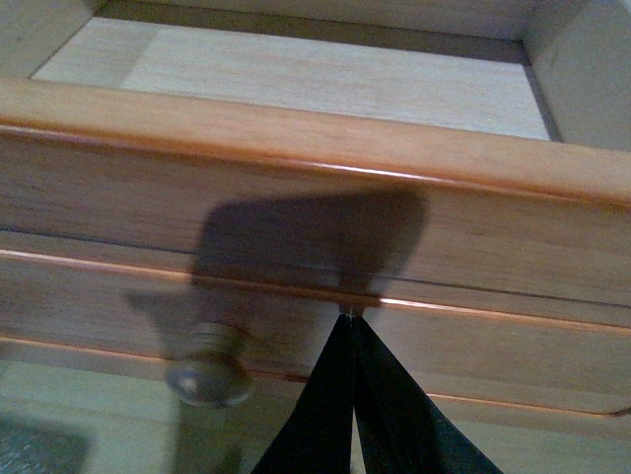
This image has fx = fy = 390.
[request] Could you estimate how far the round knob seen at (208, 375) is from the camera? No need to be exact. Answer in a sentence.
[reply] The depth is 10 cm.
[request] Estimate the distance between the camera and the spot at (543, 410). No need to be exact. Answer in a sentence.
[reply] That's 14 cm.
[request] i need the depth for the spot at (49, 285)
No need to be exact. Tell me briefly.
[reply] Around 10 cm.
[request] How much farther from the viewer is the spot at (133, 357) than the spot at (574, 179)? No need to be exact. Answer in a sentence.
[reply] Depth difference is 8 cm.
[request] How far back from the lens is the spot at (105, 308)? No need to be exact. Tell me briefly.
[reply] Maybe 11 cm.
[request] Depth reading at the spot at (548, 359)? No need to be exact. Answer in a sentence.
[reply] It's roughly 10 cm from the lens.
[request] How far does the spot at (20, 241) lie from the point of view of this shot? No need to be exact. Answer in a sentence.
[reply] I'd estimate 8 cm.
